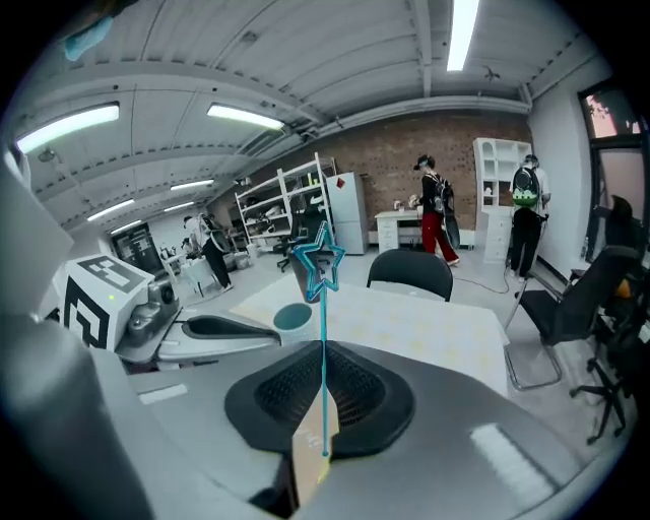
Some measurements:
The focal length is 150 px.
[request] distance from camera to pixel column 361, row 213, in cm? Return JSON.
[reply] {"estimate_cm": 266.0}
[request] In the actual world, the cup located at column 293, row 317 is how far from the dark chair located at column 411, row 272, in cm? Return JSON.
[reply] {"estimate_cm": 65.7}
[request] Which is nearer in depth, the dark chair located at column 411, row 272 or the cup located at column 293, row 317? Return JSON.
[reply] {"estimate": "cup"}
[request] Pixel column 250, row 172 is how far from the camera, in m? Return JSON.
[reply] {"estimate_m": 3.984}
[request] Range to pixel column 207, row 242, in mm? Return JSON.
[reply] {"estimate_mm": 2364}
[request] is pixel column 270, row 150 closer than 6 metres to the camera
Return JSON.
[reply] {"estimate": true}
